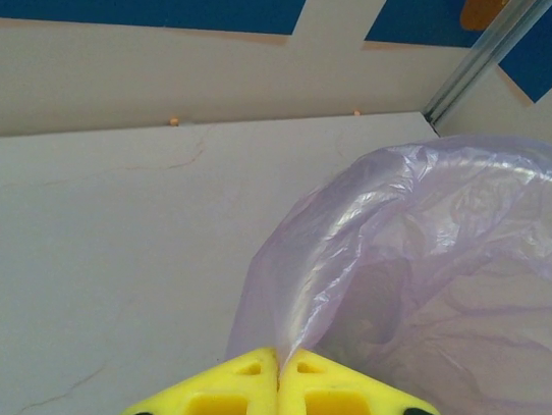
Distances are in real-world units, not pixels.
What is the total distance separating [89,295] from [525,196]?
363 mm

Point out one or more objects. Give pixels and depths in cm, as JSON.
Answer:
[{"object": "bag liner", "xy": [415, 241], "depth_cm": 14.8}]

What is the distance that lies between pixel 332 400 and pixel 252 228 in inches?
16.32

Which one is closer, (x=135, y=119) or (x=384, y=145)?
(x=135, y=119)

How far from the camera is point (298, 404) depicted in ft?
0.214

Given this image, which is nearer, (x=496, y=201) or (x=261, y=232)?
(x=496, y=201)

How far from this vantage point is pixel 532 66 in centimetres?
66.1

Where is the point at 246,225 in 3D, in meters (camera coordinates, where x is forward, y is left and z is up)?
(0.483, 0.035, -0.022)

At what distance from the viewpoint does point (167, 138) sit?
52.1 cm

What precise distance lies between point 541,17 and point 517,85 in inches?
4.03

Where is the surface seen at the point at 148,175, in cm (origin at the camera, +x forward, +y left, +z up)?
(47.6, 15.2, 3.7)

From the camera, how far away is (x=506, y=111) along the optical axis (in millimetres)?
705

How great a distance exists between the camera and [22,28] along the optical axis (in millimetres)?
382

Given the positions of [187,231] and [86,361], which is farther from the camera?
[187,231]

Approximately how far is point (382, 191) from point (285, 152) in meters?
0.471

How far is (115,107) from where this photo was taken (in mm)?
500

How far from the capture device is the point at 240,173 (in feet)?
1.732

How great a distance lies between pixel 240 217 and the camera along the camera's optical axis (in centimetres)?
48.7
